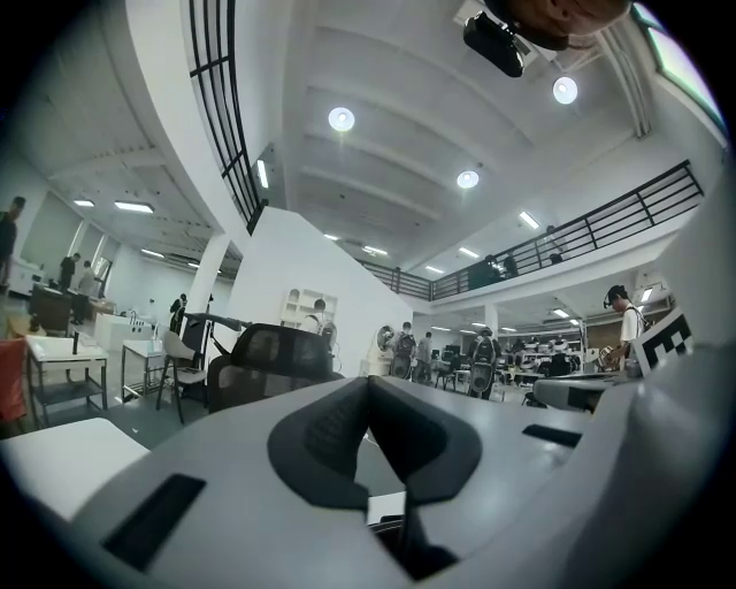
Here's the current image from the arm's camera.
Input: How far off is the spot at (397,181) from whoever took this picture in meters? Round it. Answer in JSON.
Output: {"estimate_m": 4.9}
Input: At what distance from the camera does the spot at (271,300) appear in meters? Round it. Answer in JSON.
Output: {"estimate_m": 3.0}
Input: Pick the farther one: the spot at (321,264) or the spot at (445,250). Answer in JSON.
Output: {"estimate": "spot at (445,250)"}
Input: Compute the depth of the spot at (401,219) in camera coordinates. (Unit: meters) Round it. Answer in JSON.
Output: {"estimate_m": 6.0}
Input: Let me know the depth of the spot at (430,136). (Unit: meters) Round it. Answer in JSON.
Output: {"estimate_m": 3.4}
